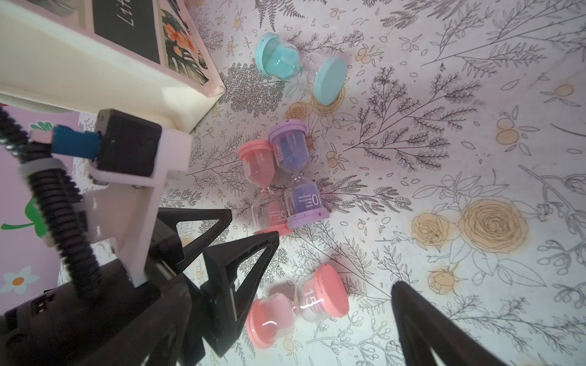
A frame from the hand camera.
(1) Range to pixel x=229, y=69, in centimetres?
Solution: Approximately 31.6 cm.
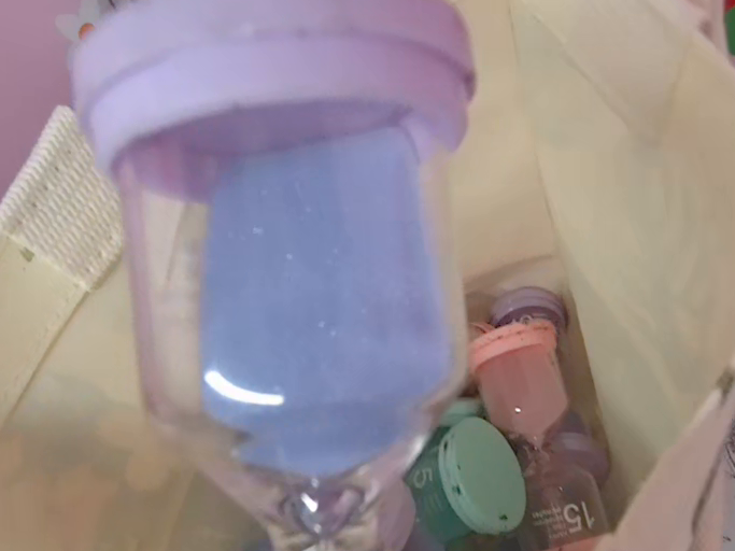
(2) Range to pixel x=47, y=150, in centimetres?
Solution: Approximately 20.9 cm.
